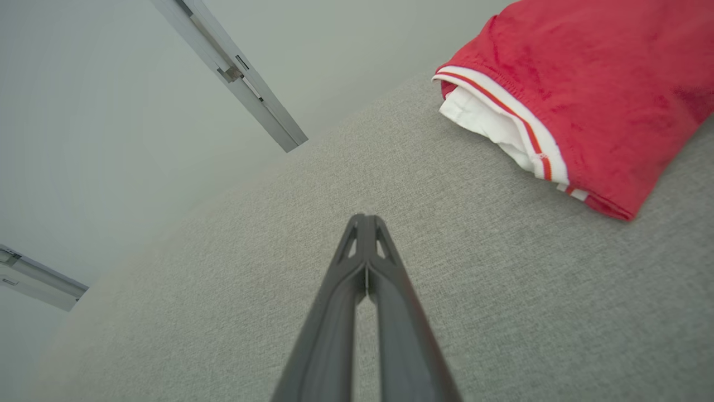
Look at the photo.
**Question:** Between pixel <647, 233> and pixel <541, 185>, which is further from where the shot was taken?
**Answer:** Pixel <541, 185>.

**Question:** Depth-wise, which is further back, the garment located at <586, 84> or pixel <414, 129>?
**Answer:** Pixel <414, 129>.

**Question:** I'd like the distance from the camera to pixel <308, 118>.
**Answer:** 70.6 cm.

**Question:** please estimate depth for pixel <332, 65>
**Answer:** 63.3 cm.

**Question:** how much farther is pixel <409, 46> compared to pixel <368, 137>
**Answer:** 30.3 cm.

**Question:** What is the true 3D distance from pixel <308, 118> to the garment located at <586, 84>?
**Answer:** 61.8 cm.

